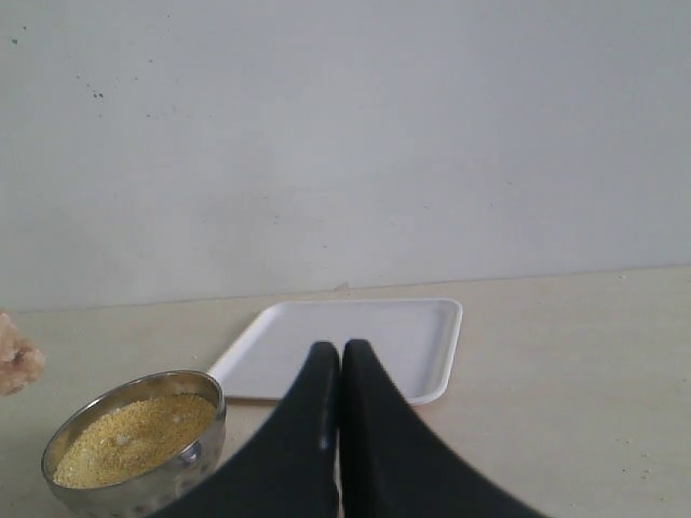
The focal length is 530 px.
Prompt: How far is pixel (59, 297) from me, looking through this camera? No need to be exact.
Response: It's 0.84 metres away.

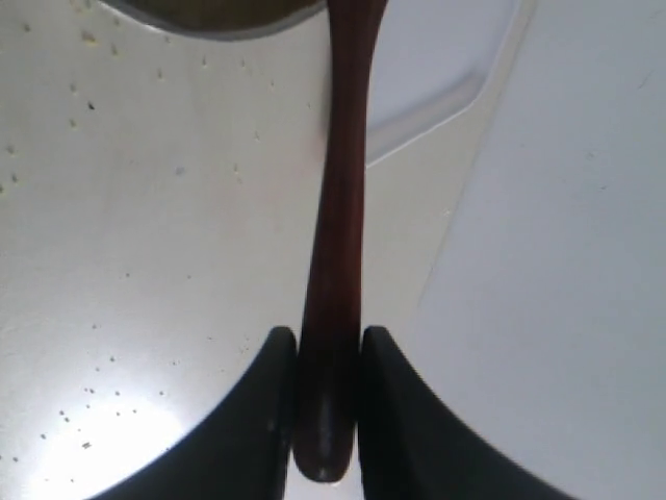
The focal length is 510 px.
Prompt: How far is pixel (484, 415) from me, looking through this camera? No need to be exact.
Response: It's 0.76 metres away.

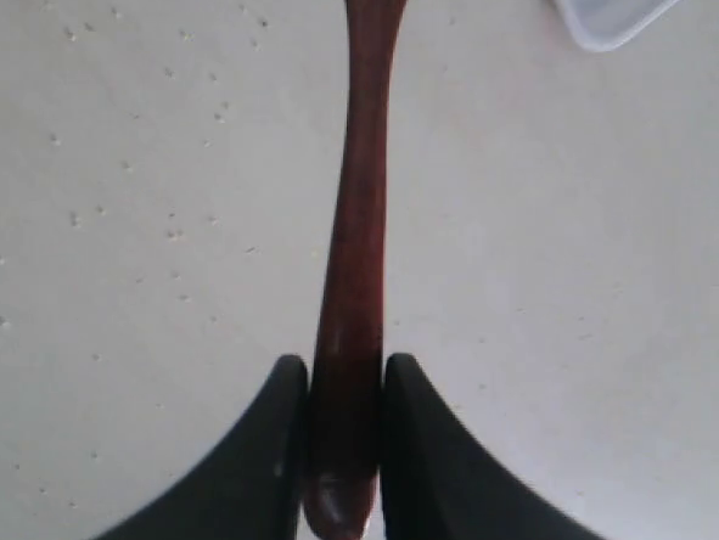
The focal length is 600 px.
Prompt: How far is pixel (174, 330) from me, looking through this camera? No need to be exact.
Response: It's 0.25 metres away.

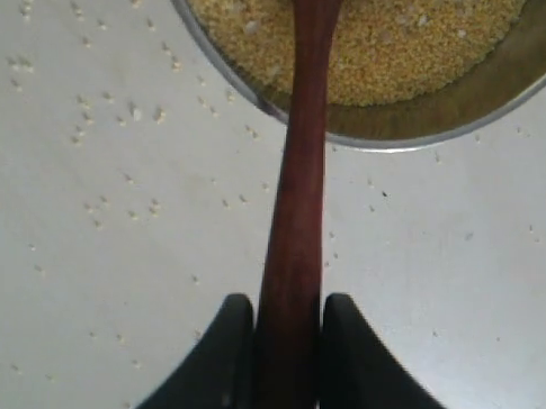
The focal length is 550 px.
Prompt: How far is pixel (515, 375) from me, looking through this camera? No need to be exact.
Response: It's 0.33 metres away.

